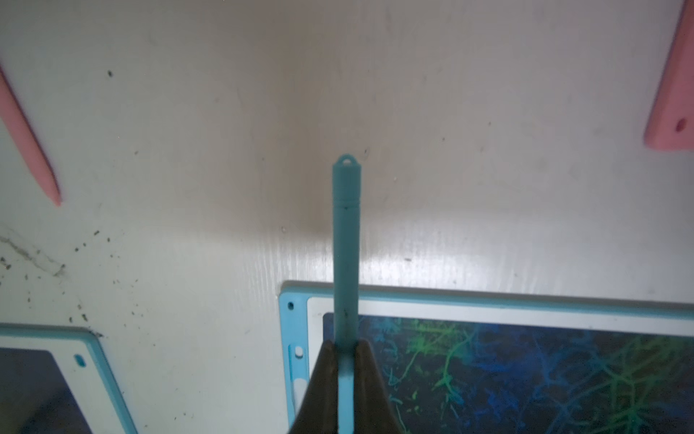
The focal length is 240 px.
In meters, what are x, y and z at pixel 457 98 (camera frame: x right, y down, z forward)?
(0.046, -0.045, 0.099)

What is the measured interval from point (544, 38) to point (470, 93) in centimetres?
3.0

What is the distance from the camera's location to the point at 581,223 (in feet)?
0.37

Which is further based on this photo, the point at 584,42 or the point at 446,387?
the point at 446,387

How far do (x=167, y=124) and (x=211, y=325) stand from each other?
0.355 feet

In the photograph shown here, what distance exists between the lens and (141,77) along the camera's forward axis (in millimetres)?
104

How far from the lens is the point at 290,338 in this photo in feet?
0.47

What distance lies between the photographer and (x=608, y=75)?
0.09 meters

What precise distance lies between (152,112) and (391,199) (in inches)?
4.52

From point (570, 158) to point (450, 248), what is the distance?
6.1 cm

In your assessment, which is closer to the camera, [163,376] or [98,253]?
[98,253]

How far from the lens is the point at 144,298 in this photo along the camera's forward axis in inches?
5.67

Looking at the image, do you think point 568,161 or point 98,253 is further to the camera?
point 98,253

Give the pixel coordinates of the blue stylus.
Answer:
[346, 243]

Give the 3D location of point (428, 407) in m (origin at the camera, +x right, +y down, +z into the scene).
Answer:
(0.052, 0.113, 0.153)

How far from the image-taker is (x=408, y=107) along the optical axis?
4.01 inches

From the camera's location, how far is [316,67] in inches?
3.90

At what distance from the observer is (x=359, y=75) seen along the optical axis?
99 mm
